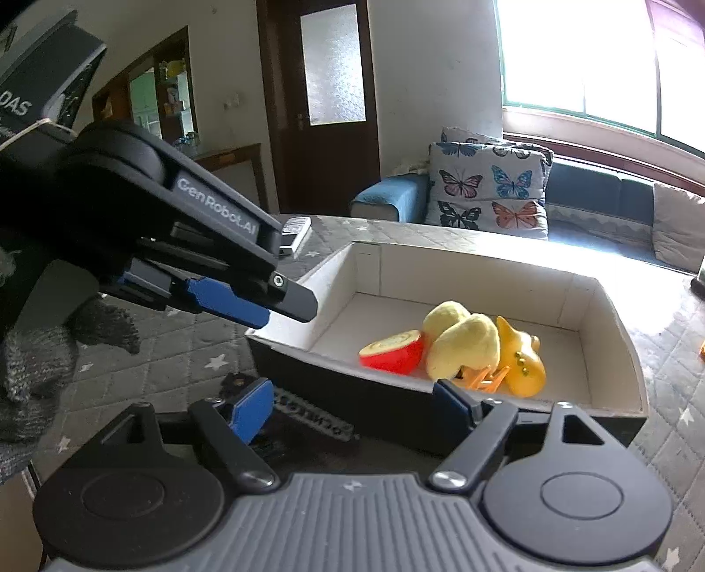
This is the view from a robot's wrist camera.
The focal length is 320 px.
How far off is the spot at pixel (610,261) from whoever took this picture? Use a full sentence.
The distance from the camera to the spot at pixel (610,261) is 43.6 cm.
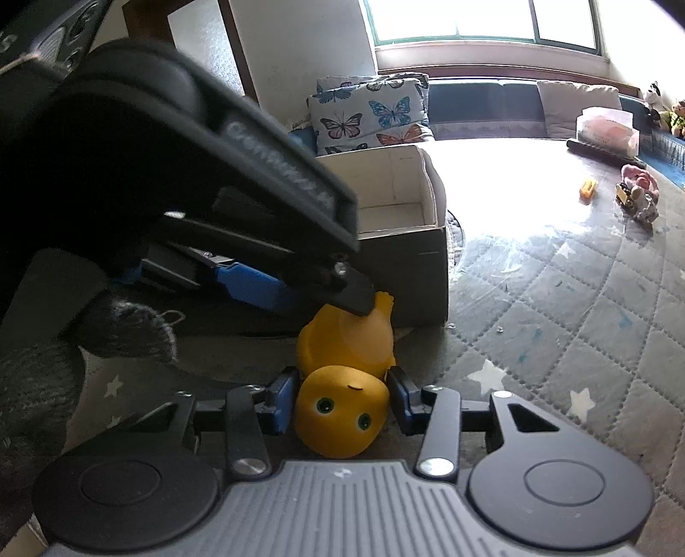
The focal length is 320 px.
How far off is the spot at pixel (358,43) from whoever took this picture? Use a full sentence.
The distance from the camera to the spot at pixel (358,43) is 145.6 cm.
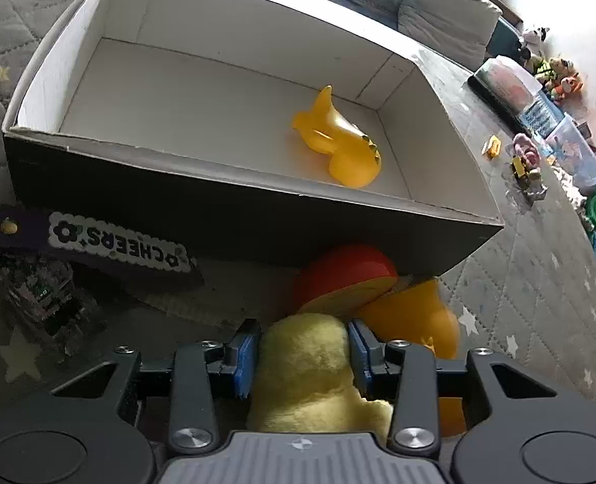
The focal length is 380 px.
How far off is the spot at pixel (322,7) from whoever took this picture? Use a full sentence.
The distance from the camera to the spot at pixel (322,7) is 47.9 cm.
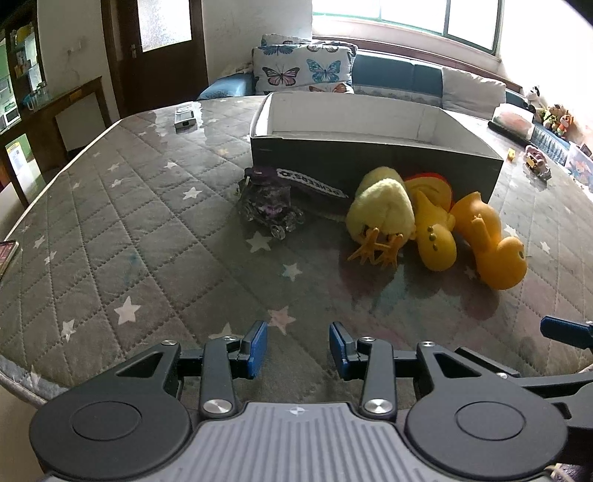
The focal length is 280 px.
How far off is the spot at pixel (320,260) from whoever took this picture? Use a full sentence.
The distance from the camera to the spot at pixel (320,260) is 22.5 cm.
